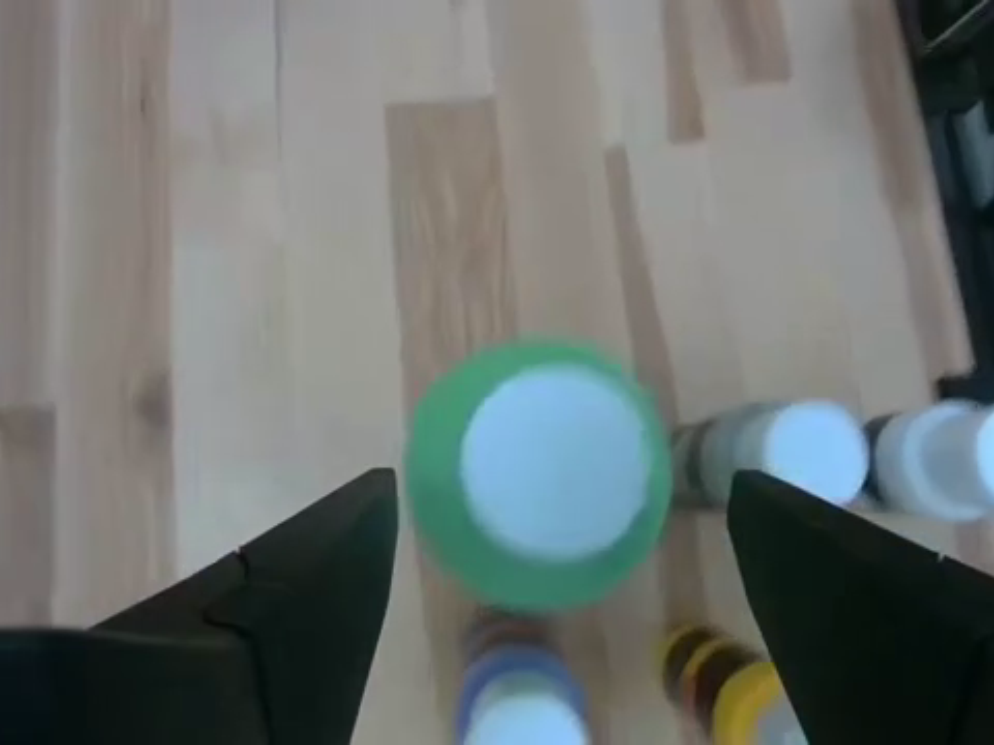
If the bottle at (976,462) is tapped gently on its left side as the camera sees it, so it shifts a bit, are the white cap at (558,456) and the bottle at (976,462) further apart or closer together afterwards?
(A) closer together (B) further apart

B

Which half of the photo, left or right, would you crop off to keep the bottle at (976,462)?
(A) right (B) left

B

